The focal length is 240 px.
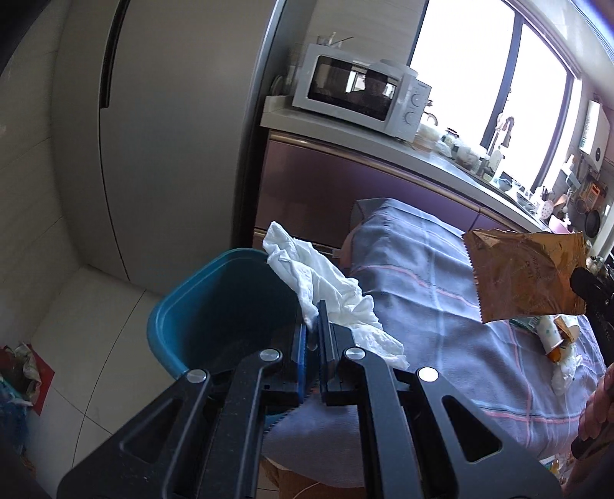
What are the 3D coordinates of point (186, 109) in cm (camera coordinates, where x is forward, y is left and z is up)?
(44.3, 30.0, 33.6)

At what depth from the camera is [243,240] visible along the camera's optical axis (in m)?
0.80

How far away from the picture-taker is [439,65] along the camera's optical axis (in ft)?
2.81

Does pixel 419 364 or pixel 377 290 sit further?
pixel 377 290

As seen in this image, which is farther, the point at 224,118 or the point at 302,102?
the point at 302,102

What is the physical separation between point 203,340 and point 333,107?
75.6 centimetres

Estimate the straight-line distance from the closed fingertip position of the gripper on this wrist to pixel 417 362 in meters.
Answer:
0.13

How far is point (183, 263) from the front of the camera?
0.75 m

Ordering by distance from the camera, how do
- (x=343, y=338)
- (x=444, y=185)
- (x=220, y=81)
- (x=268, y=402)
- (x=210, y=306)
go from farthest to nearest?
(x=444, y=185), (x=220, y=81), (x=210, y=306), (x=343, y=338), (x=268, y=402)

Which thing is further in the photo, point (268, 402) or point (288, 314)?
point (288, 314)

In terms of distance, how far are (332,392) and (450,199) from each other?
74.6cm

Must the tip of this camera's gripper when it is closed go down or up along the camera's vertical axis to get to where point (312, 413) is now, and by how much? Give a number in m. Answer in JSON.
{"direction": "down", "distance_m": 0.092}

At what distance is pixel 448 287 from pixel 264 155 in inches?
22.03

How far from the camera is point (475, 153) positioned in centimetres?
95.5

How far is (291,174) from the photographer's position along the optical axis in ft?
2.10

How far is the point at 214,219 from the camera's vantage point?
2.086 feet

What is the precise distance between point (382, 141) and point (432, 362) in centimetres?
60.9

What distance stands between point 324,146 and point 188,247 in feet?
1.72

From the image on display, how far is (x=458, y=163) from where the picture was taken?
1.03m

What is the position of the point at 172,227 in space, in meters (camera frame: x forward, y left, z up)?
(0.662, 0.438, 0.065)

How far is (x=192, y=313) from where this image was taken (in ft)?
0.91

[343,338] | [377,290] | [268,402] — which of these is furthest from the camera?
[377,290]

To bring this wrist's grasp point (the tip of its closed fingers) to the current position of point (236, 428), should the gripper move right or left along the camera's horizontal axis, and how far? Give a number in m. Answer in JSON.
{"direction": "left", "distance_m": 0.018}

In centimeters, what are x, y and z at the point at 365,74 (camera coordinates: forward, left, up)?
(60.6, -18.2, 57.1)

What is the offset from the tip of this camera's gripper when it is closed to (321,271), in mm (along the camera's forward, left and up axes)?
(14, -7, 21)

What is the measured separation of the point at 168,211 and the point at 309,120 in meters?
0.49

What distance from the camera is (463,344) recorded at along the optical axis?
0.20 meters
